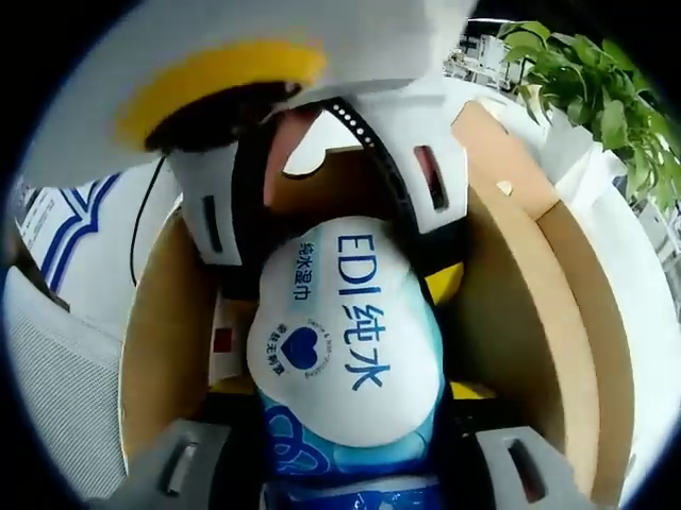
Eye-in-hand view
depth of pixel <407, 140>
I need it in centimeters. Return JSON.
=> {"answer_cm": 6.1}
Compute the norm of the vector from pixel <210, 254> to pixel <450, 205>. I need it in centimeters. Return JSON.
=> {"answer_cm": 10.3}
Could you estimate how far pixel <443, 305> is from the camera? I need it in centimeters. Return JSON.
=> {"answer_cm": 10.9}
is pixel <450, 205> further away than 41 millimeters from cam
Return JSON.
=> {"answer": true}
